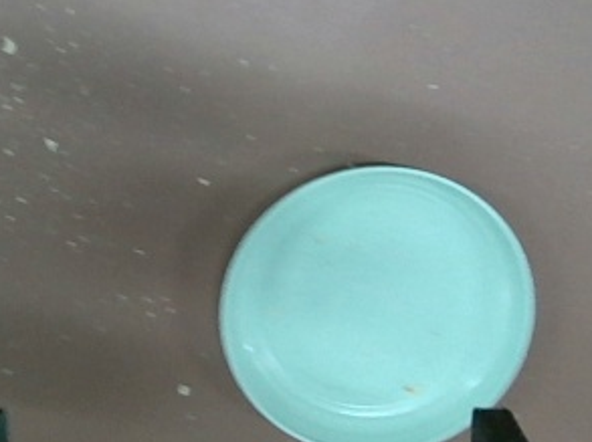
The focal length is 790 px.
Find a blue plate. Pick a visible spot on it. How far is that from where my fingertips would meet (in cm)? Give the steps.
Where the fingertips would meet: at (242, 425), depth ≈ 16.4 cm
Blue plate: at (380, 297), depth ≈ 51.9 cm
Forward = object depth - fingertip depth = 51.9 - 16.4 = 35.5 cm
Right of the fingertips ≈ 7.0 cm
Down from the fingertips ≈ 4.9 cm
Distance = sqrt(forward^2 + right^2 + down^2) = sqrt(35.5^2 + 7.0^2 + 4.9^2) = 36.5 cm
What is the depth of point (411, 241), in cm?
51.0
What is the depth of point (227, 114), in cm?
49.5
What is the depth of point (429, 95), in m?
0.498
